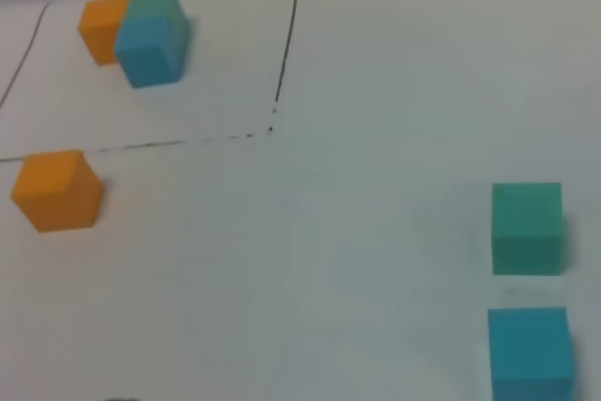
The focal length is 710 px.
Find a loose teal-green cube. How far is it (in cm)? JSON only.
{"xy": [529, 228], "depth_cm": 40.4}
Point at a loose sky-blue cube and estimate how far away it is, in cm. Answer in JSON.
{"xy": [531, 359], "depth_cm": 35.2}
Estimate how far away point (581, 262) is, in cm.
42.8
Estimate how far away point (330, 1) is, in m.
0.64
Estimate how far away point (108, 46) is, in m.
0.60
